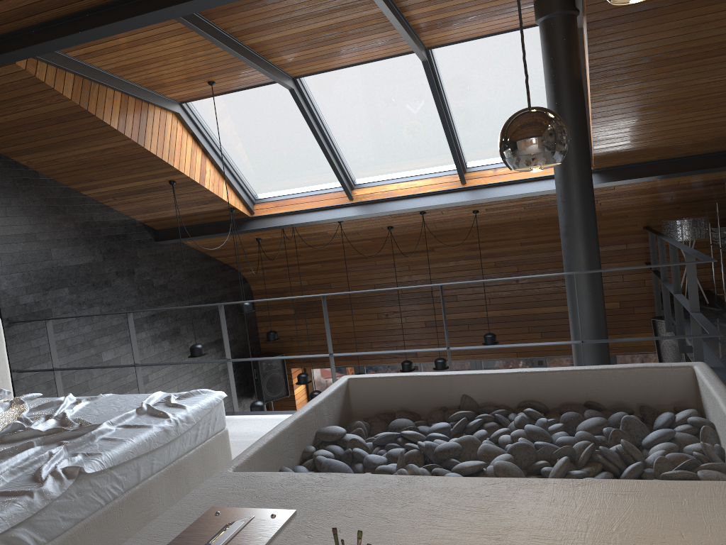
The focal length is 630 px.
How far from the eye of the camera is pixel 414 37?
17.1ft

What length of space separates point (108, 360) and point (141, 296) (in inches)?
37.0

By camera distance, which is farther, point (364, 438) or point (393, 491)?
point (364, 438)

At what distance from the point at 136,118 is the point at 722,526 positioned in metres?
5.62

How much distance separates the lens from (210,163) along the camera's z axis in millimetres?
6938

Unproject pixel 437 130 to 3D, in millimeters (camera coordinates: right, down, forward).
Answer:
(766, -1449, 6500)

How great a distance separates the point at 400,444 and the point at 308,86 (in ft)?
14.1

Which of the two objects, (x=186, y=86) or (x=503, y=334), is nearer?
(x=186, y=86)

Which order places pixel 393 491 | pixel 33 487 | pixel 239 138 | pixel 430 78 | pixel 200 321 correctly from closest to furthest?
pixel 393 491, pixel 33 487, pixel 430 78, pixel 239 138, pixel 200 321

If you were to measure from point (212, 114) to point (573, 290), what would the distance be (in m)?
4.11

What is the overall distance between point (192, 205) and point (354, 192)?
1.89 meters

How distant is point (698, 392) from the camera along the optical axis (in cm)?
284

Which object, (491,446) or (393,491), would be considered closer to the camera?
(393,491)

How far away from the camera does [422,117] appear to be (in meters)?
6.37

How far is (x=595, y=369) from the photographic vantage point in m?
3.04

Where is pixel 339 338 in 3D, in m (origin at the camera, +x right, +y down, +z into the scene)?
(-0.37, 1.06, 9.87)

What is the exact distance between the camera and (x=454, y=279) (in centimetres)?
915

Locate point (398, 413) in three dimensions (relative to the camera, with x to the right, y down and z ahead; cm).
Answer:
(18, 73, 324)

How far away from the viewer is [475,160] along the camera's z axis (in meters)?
6.78

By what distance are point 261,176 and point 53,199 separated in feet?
7.35

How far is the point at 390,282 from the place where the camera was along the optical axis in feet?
31.1

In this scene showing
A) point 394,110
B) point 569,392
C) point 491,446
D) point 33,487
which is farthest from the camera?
point 394,110

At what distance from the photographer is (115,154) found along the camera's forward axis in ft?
19.8
